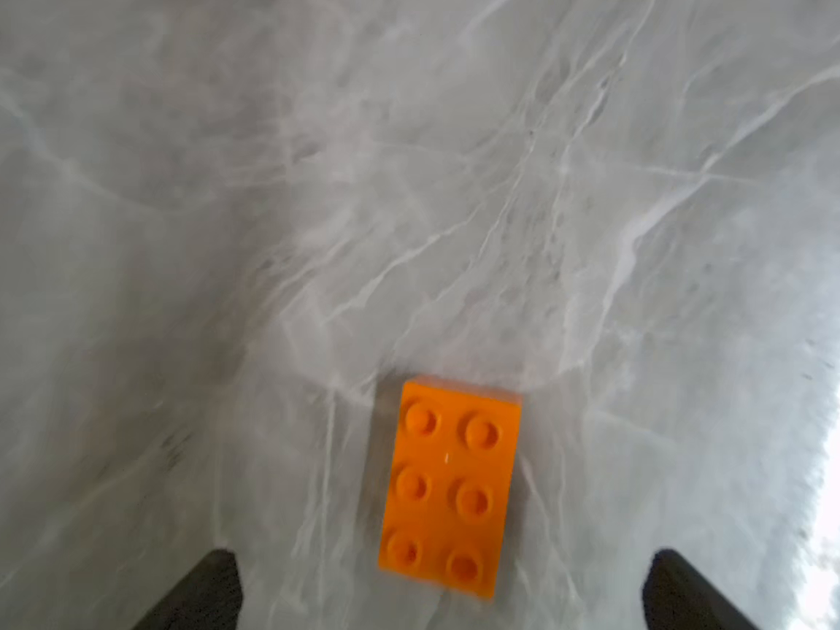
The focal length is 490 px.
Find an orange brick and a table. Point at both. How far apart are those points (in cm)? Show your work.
Orange brick: pixel (451, 485), depth: about 12.9 cm
Table: pixel (46, 174), depth: about 18.1 cm
Offset across the image: about 17.3 cm
Depth offset = 18.1 - 12.9 = 5.2 cm
Straight-line distance = sqrt(offset across the image^2 + depth offset^2) = sqrt(17.3^2 + 5.2^2) = 18.1 cm
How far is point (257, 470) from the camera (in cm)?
16.1
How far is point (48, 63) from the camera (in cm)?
18.2
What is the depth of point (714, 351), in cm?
13.4
